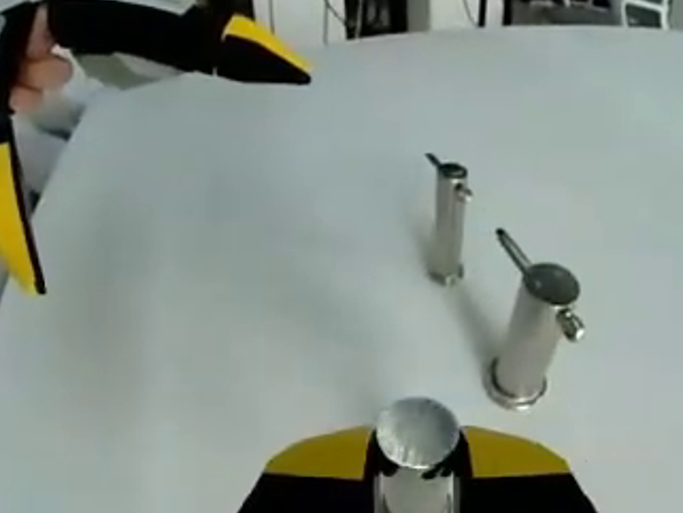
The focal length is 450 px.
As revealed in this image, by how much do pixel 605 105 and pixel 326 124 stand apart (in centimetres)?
25.8

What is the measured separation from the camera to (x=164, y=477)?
0.157 metres

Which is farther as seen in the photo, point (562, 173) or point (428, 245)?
point (562, 173)

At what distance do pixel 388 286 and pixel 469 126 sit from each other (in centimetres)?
17.5

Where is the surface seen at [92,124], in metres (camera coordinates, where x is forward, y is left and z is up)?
(0.411, 0.267, 0.133)

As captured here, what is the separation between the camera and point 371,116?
35.2 cm

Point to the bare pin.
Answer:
[413,445]

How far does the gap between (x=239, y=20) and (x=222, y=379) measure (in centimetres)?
16.4

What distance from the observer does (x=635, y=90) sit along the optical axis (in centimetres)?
37.7

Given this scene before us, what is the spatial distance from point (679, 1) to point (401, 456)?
3.662m

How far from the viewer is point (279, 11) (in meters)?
1.734

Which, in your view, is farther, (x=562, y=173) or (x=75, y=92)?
(x=75, y=92)

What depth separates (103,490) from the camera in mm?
152

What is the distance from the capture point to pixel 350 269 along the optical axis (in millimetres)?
232

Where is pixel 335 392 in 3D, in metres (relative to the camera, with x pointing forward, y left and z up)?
(0.182, 0.003, -0.057)

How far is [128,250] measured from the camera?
259 millimetres

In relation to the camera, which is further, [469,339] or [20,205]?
[469,339]

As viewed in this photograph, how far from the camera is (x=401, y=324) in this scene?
204mm
